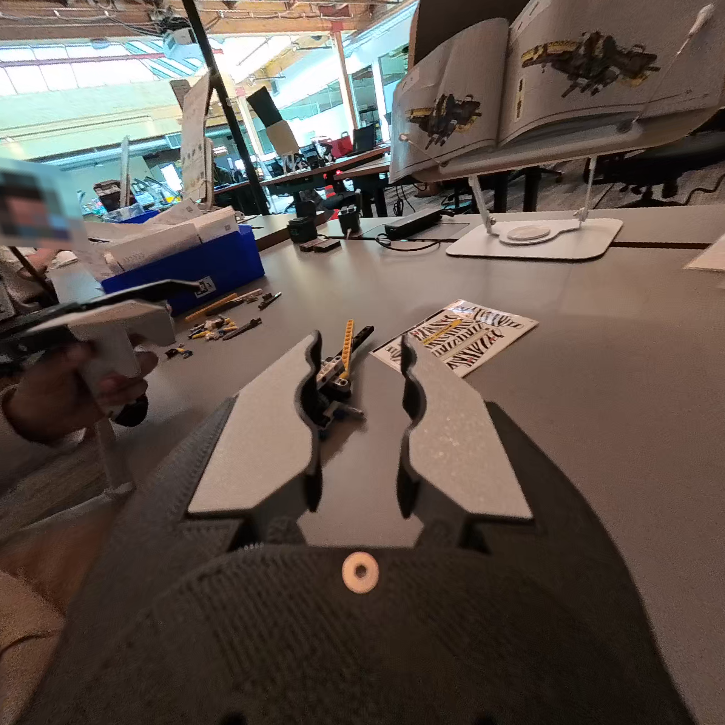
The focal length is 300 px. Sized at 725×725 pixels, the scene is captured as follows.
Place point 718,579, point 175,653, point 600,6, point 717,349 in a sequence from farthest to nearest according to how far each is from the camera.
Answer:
point 600,6, point 717,349, point 718,579, point 175,653

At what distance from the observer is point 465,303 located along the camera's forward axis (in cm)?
38.0

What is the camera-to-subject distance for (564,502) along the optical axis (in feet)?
0.21

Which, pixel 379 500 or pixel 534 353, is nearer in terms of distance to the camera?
pixel 379 500

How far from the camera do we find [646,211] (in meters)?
0.48

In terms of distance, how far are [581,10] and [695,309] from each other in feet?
1.00

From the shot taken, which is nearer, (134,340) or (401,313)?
(134,340)

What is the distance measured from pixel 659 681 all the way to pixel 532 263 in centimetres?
47.1

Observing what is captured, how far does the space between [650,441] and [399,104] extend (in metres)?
0.52

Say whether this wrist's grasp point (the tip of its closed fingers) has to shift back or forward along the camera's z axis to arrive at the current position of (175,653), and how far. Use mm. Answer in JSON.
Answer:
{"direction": "back", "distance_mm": 111}

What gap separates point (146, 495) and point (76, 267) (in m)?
1.76

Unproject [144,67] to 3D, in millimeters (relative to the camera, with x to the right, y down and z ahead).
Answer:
(-3504, -4736, 4887)

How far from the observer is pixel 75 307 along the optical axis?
0.27 meters

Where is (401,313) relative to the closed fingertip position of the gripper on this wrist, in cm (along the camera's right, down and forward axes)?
(5.1, -4.9, 24.4)

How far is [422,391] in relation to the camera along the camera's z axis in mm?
97

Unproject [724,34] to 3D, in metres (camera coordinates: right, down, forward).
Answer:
(0.319, -0.289, 0.268)

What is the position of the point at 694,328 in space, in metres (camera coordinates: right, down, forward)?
(0.283, -0.029, 0.260)

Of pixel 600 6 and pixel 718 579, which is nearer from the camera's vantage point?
pixel 718 579

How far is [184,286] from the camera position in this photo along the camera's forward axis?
0.896ft

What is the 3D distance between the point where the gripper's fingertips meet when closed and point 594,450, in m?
0.17

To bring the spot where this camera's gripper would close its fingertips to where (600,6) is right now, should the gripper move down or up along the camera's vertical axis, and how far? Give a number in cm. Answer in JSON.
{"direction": "up", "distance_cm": 32.7}

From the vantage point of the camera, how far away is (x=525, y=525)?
0.199 ft

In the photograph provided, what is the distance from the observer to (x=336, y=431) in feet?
0.85

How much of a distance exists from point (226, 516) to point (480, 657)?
4.9 cm

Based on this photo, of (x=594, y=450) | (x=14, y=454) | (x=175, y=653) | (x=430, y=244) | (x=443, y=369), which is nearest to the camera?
(x=175, y=653)

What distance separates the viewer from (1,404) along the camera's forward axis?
25.9 centimetres

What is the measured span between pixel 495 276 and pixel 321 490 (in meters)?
0.36
